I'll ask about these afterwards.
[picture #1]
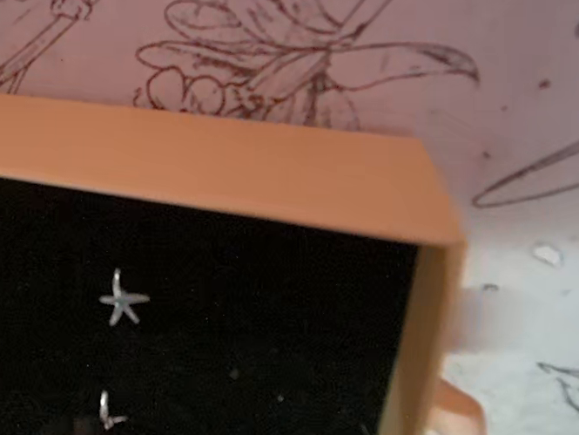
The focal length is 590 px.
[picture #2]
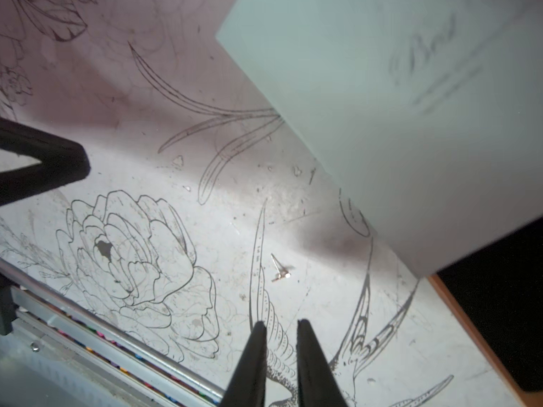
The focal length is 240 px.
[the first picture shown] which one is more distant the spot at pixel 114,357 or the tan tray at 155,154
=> The spot at pixel 114,357.
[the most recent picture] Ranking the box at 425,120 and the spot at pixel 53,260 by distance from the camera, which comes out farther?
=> The spot at pixel 53,260.
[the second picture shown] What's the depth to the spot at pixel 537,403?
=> 8.8 cm.
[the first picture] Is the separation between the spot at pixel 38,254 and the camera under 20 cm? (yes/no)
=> Yes.
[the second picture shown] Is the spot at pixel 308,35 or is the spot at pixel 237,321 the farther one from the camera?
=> The spot at pixel 237,321.
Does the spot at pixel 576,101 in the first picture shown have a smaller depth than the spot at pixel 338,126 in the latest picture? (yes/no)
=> No.
